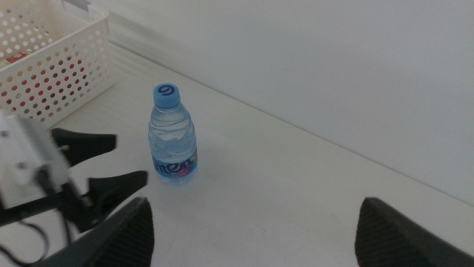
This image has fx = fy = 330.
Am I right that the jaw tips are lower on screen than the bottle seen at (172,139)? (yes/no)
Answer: Yes.
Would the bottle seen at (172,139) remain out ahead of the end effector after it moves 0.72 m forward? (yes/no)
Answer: No.
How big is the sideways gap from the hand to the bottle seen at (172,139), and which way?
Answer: Left: 0.092 m.
